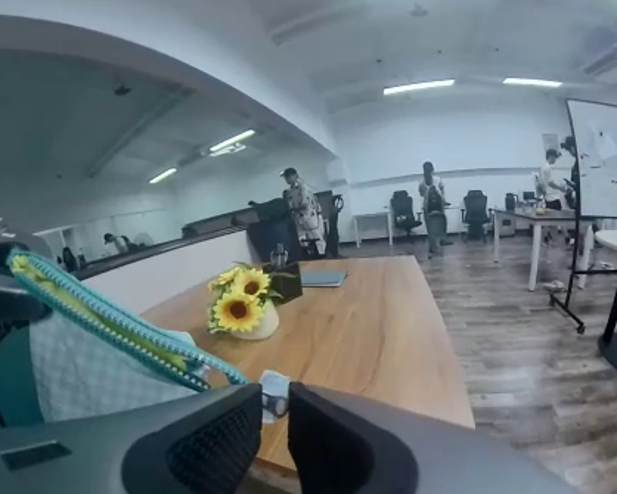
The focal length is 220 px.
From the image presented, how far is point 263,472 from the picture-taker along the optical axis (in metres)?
0.194

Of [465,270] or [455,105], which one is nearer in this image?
[465,270]

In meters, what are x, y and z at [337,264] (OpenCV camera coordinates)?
(0.136, 0.082, 1.047)

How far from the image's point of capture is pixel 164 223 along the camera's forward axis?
4.425 meters

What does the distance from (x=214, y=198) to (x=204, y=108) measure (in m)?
2.260

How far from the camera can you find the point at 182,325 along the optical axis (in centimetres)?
59.2

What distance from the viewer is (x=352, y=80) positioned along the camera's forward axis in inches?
144.34

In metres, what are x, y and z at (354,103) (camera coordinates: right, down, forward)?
(1.049, -3.073, 4.476)

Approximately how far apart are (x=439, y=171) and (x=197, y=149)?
520.5 centimetres

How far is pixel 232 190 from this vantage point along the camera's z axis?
5046mm

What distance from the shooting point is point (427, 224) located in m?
3.978

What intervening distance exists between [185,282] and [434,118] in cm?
555.4

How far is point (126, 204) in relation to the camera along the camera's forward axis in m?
3.695

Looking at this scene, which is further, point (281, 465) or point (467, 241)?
point (467, 241)

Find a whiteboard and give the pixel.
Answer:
(610, 154)

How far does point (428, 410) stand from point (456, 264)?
11.555ft

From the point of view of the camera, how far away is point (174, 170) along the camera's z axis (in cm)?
464.3

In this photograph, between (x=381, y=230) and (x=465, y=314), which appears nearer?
(x=465, y=314)
